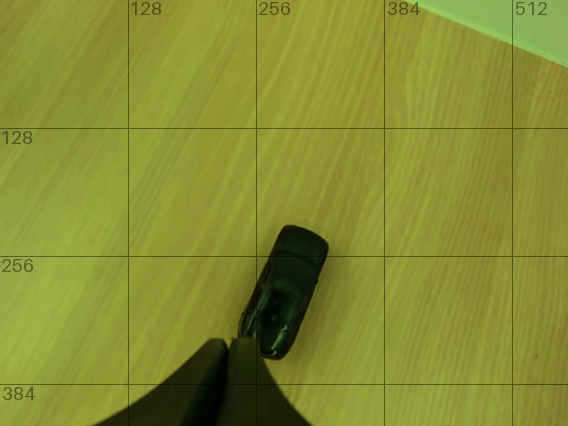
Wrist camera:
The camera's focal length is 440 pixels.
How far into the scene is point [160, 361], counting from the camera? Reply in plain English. Roughly 210 millimetres from the viewpoint.
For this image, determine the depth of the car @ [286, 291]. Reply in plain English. Estimated at 209 millimetres.
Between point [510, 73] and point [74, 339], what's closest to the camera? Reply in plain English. Going with point [74, 339].
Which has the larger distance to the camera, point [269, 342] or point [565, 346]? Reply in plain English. Point [565, 346] is deeper.
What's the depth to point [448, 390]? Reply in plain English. About 224 millimetres.
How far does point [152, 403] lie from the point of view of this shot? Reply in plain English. Approximately 75 millimetres.
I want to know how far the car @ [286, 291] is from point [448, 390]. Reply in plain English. Best guess: 102 millimetres.
